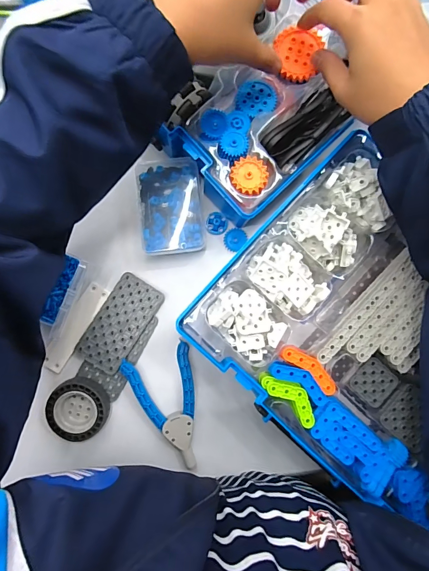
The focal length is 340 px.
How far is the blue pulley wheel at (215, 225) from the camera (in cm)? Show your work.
Edge pixels: (217, 211), (217, 235)
True size ≈ 2.6 cm
Apparent size = 235 − 211 = 24 px
Depth = focal length × true size ÷ apparent size = 340 × 2.6 ÷ 24 = 36.8 cm
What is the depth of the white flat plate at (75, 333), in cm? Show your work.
Edge pixels: (100, 285), (47, 369)
True size ≈ 10.5 cm
Apparent size = √((100 − 47)² + (369 − 285)²) = 99 px
Depth = focal length × true size ÷ apparent size = 340 × 10.5 ÷ 99 = 36.1 cm
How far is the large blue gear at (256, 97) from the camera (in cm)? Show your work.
Edge pixels: (234, 99), (277, 99)
True size ≈ 4.2 cm
Apparent size = 277 − 234 = 43 px
Depth = focal length × true size ÷ apparent size = 340 × 4.2 ÷ 43 = 33.2 cm
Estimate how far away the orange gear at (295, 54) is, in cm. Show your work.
Edge pixels: (296, 26), (296, 83)
True size ≈ 5.5 cm
Apparent size = 83 − 26 = 57 px
Depth = focal length × true size ÷ apparent size = 340 × 5.5 ÷ 57 = 32.8 cm
